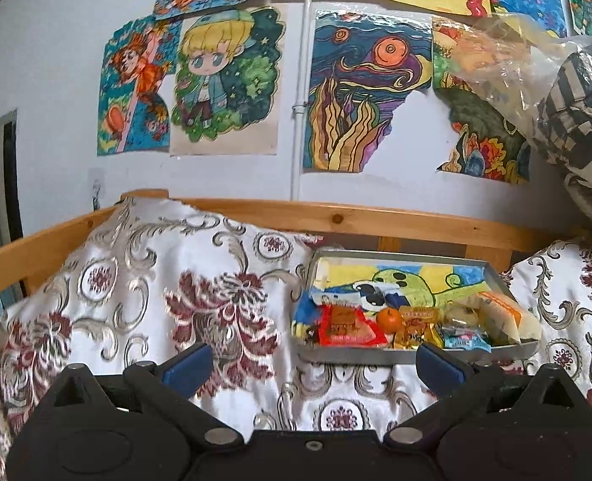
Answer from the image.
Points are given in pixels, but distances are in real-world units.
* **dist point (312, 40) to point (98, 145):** 61.5 cm
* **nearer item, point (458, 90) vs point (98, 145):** Point (458, 90)
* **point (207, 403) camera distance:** 30.4 cm
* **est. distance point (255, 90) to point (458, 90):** 44.6 cm
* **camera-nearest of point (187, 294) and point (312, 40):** Point (187, 294)
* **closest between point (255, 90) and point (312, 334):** Point (312, 334)
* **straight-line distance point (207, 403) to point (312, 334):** 16.1 cm
